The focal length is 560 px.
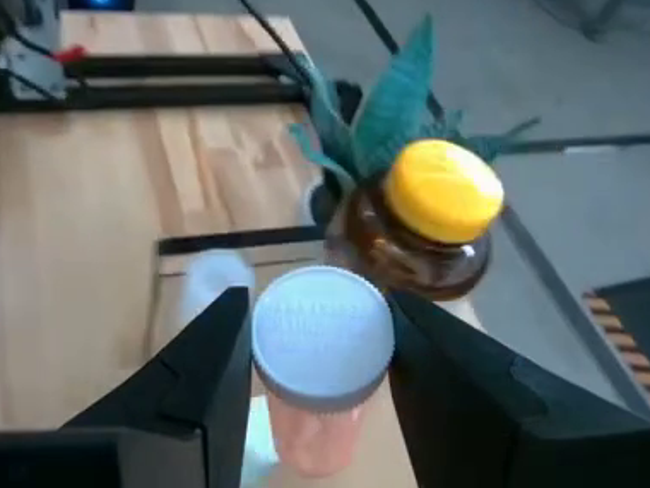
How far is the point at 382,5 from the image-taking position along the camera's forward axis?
9.049ft

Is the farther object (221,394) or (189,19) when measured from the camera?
(189,19)

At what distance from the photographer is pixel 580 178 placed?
7.540ft

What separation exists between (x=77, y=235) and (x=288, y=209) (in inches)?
8.27

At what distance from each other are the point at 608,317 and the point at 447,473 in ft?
6.59

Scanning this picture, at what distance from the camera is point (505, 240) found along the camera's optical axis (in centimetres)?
195.6

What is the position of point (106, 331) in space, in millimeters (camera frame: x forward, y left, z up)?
(447, 179, -72)

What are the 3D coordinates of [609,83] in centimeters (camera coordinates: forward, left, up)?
(287.7, -141.9, 80.6)

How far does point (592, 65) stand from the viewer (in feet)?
9.64

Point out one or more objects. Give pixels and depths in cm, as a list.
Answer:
- pink bottle [319, 367]: 9.7 cm

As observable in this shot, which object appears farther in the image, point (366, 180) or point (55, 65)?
point (55, 65)

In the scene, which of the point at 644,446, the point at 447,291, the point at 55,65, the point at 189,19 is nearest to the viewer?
the point at 644,446

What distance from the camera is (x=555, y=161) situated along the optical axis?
7.639 feet

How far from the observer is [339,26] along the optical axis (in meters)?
2.55

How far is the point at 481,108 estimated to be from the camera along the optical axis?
7.927 ft

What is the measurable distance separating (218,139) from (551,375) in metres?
0.58

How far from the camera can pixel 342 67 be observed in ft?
7.70
